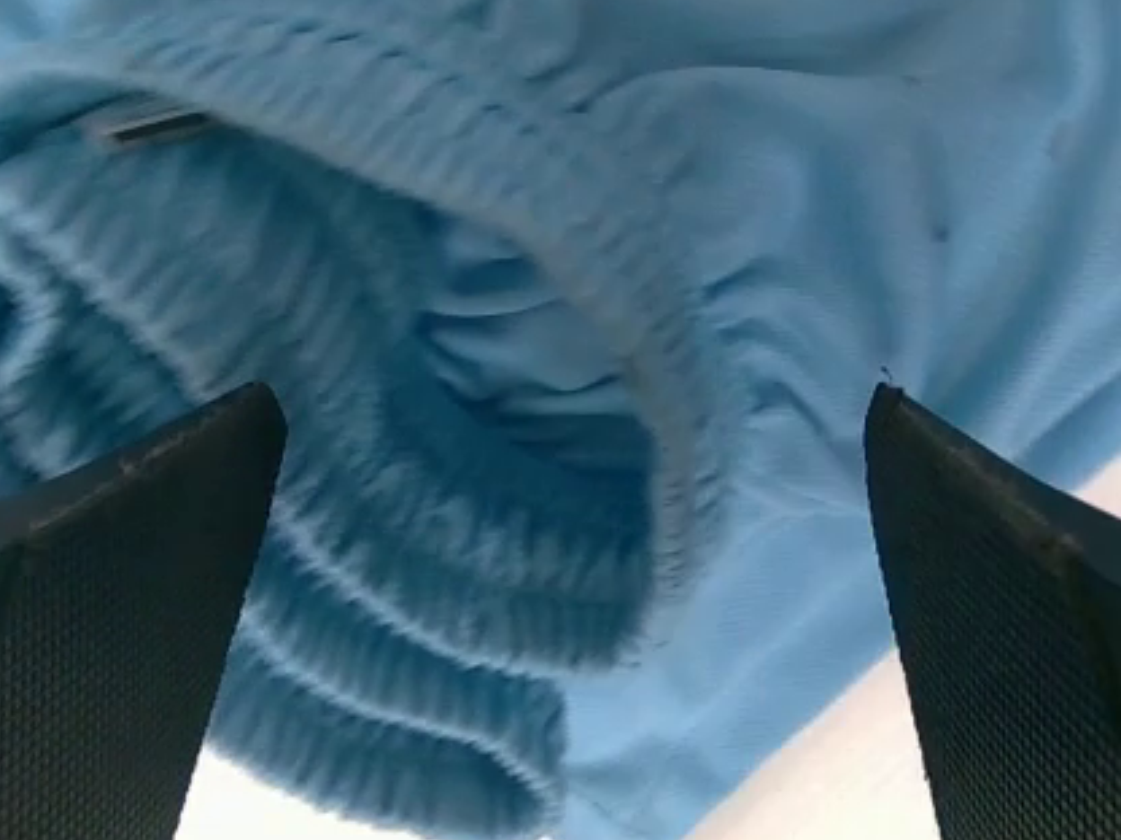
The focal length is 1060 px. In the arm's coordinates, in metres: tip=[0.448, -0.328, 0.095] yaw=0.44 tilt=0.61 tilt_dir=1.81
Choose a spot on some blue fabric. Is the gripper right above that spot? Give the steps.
Blue fabric: at (672, 17)
Going straight down, the gripper lands at: (544, 316)
Gap right in the image: about 0.021 m
Gap up in the image: about 0.051 m
Image right, in the arm's axes = (cos(yaw), sin(yaw)) = (cos(0.44), sin(0.44)) = (0.905, 0.426)
Image up, in the arm's axes = (-sin(yaw), cos(yaw)) = (-0.426, 0.905)
Move = gap right * image right + gap up * image up = 0.021 * (0.905, 0.426) + 0.051 * (-0.426, 0.905) = (-0.003, 0.055) m
Goal = tip + move = (0.448, -0.328) + (-0.003, 0.055) = (0.445, -0.273) m
Distance to move = sqrt((-0.003)^2 + 0.055^2) = 0.055 m
Lined up (within 0.02 m)? 0.055 >= 0.02, so no
